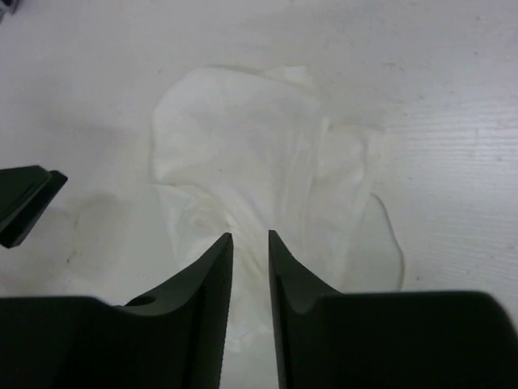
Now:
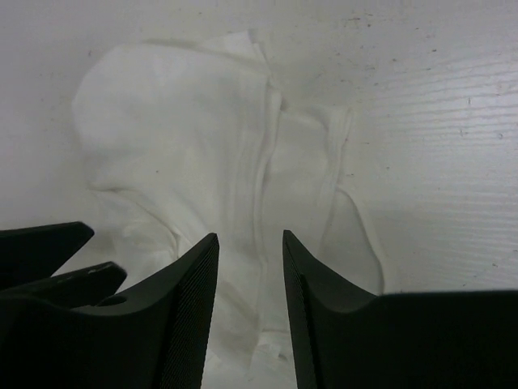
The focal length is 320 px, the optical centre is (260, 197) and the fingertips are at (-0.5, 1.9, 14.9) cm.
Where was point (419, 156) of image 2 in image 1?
[436, 171]
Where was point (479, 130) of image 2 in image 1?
[483, 154]
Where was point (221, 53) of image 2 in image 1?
[282, 80]
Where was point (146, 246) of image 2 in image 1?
[203, 231]
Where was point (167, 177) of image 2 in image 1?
[229, 175]
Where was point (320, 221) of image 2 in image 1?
[355, 218]
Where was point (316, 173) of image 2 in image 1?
[355, 180]
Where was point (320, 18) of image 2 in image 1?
[363, 61]
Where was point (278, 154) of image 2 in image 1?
[324, 163]
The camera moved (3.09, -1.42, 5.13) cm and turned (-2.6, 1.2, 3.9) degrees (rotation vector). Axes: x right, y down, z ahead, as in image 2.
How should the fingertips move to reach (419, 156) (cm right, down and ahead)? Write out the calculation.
In image 1: (436, 171)
Lens distortion: small
With the camera's turn undone = (436, 171) rotated by (2.6, -1.2, -3.9) degrees = (426, 145)
Parallax in y = 145 - 156 = -11 px
Pixels from centre = 145 - 197 = -52 px
Depth = (focal length * move down - pixels from centre * move ahead) / parallax = (320 * (-1.42) - (-52) * 5.13) / (-11) = (-454.4 - (-266.76)) / (-11) = -187.64 / (-11) = 17.1 cm
Right of the camera ≈ 8.7 cm
Down from the camera ≈ -2.2 cm
From the fingertips = (right, down, depth) - fingertips = (8.7, -2.2, 17.1) - (-0.5, 1.9, 14.9) = (9.2, -4.1, 2.2) cm
Between the fingers? no
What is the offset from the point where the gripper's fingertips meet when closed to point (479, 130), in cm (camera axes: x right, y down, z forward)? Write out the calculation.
In image 1: (483, 154)
Lens distortion: small
With the camera's turn undone = (483, 154) rotated by (2.6, -1.2, -3.9) degrees = (471, 125)
Parallax in x = 471 - 479 = -8 px, too small to triangulate
Depth by eye ≈ 15.3 cm
Right of the camera ≈ 10.7 cm
Down from the camera ≈ -3.2 cm
From the fingertips = (right, down, depth) - fingertips = (10.7, -3.2, 15.3) - (-0.5, 1.9, 14.9) = (11.2, -5.1, 0.4) cm
Between the fingers? no
